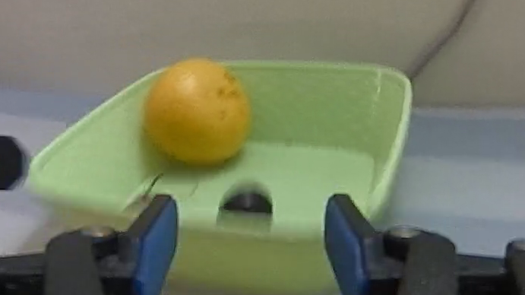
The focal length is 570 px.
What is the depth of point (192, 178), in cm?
34.3
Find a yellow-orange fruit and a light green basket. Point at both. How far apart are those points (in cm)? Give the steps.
Yellow-orange fruit: at (197, 109), depth ≈ 32.6 cm
Light green basket: at (336, 90), depth ≈ 35.0 cm
Offset across the image ≈ 8.5 cm
Depth offset = 35.0 − 32.6 = 2.4 cm
Straight-line distance = √(offset across the image² + depth offset²) = √(8.5² + 2.4²) = 8.8 cm
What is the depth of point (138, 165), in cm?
34.0
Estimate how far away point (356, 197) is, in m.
0.305
